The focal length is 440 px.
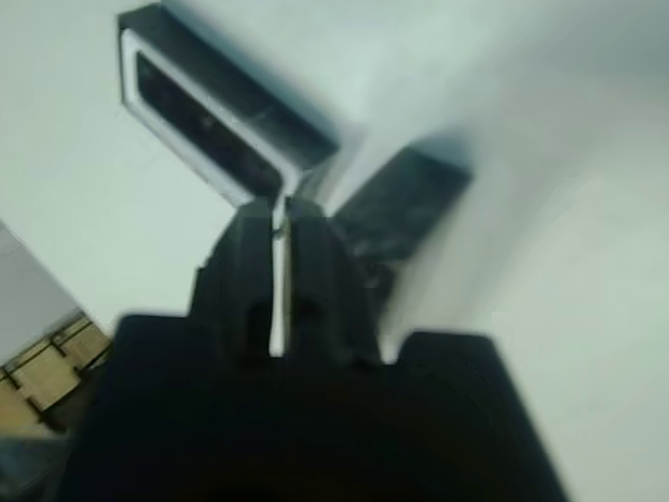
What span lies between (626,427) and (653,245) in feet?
0.26

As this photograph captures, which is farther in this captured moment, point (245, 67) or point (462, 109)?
point (245, 67)

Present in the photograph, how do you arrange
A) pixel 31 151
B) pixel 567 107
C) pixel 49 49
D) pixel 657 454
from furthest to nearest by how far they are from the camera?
1. pixel 31 151
2. pixel 49 49
3. pixel 657 454
4. pixel 567 107

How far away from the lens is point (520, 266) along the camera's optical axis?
158mm

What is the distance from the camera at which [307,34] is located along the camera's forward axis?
0.495 ft

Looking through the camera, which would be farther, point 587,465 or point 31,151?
point 31,151

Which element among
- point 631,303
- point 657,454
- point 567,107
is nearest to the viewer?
point 567,107

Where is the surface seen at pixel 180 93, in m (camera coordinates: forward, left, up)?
(0.175, 0.064, 0.066)

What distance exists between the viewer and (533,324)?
0.556ft

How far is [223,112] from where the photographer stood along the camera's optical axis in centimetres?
16.7

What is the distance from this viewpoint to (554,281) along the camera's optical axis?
0.15 metres

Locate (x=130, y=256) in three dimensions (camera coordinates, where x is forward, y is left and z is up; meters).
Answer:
(0.382, 0.187, -0.005)

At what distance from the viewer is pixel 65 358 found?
8.483 feet

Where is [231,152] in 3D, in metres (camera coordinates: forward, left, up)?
(0.178, 0.043, 0.041)

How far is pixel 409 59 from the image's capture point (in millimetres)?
137

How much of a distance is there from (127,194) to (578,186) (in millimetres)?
289

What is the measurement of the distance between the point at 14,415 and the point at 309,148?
9.892 feet

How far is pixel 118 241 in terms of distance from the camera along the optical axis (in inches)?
14.99

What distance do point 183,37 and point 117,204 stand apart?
0.20m

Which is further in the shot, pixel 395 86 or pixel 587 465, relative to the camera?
pixel 587 465

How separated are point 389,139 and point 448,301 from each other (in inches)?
2.85

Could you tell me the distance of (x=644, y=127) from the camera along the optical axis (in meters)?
0.12

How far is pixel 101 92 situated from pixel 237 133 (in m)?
0.14
